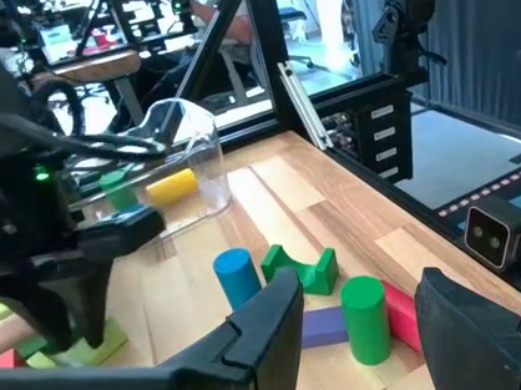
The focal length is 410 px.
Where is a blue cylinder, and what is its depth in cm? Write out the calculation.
Position in the image: (234, 269)
Edges: (221, 285), (254, 269)
Size in pixels = sqrt((254 - 221)^2 + (285 - 269)^2) = 37 px
True size: about 2.8 cm
Distance from the camera = focal length * true size / size in pixels = 410 * 2.8 / 37 = 31.0 cm
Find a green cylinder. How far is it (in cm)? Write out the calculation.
Position in the image: (364, 314)
Edges: (345, 323), (387, 318)
Size in pixels = sqrt((387 - 345)^2 + (323 - 318)^2) = 42 px
True size: about 2.8 cm
Distance from the camera = focal length * true size / size in pixels = 410 * 2.8 / 42 = 27.3 cm
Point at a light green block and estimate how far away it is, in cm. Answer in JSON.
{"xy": [80, 356], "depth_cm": 33.6}
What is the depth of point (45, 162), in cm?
26.2
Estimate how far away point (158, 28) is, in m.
1.958
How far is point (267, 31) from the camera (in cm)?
57.7
